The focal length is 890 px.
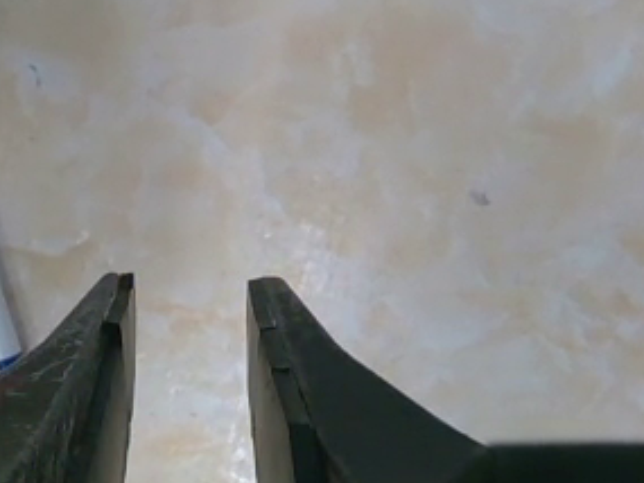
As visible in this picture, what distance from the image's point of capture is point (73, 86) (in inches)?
9.96

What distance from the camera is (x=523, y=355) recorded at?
287mm

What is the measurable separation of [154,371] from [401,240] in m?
0.085

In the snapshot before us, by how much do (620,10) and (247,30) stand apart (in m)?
0.115

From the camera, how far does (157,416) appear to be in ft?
0.886

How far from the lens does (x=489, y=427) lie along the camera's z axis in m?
0.288

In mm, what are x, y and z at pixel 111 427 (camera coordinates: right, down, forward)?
(-26, 23, 110)

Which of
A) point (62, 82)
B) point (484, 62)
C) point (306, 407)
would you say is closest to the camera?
point (306, 407)

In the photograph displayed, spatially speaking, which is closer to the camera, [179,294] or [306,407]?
[306,407]

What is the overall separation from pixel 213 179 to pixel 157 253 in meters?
0.028

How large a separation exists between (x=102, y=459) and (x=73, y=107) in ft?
0.564

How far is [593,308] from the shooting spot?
0.289 m

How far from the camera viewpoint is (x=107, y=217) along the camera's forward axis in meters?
0.260

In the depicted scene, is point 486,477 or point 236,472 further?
point 236,472

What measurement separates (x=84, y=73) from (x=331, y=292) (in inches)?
3.90

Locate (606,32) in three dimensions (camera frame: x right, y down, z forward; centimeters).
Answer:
(8.7, -6.5, 27.9)

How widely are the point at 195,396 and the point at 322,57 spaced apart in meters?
0.109

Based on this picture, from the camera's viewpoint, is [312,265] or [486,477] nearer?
[486,477]

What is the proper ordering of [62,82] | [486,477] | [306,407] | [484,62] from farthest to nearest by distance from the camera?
[484,62] > [62,82] > [306,407] > [486,477]

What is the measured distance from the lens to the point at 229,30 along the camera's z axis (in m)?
0.259

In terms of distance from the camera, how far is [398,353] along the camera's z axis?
0.920 feet

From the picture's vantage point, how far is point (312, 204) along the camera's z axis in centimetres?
27.0

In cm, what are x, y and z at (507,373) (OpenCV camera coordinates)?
(5.7, 4.0, 28.7)
